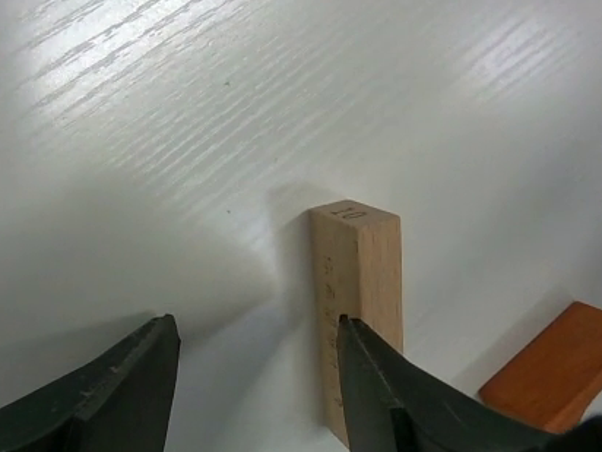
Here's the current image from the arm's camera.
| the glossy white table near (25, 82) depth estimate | 0.12 meters. |
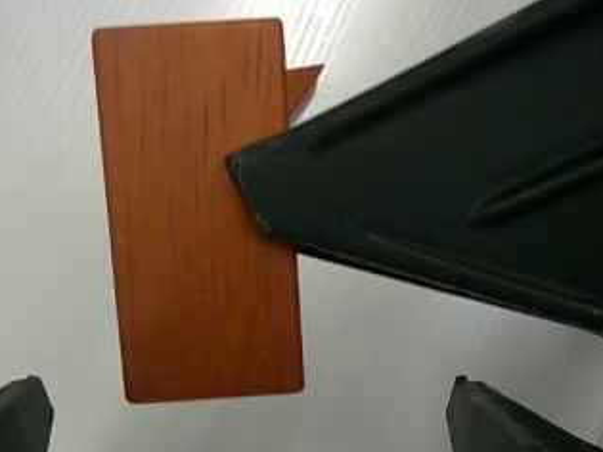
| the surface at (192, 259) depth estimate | 0.12 meters. |
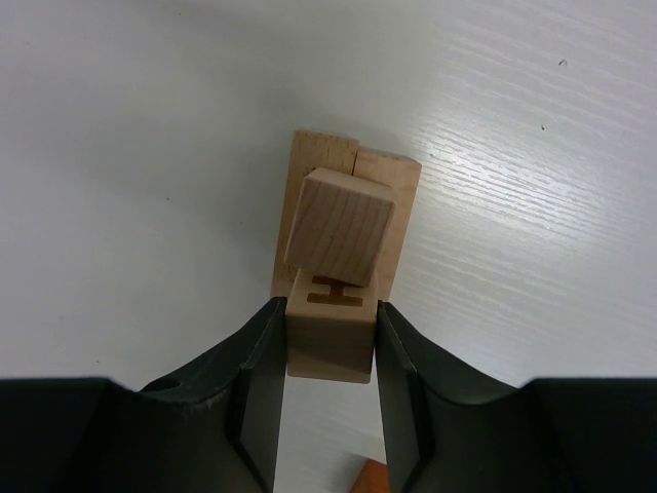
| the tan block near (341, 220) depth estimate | 0.12 meters. |
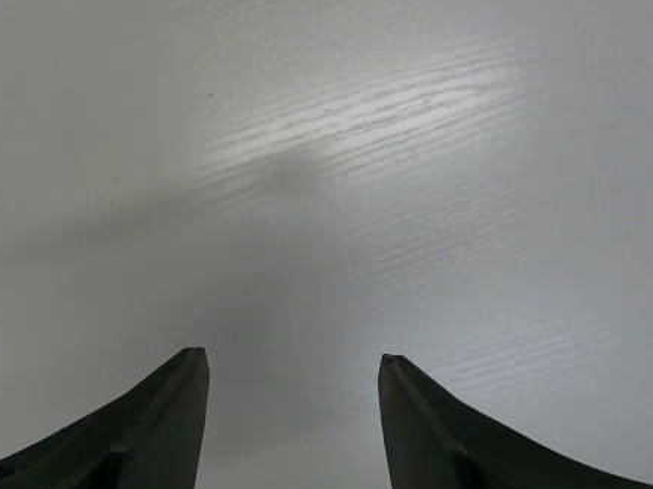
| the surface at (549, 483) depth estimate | 0.07 meters. |
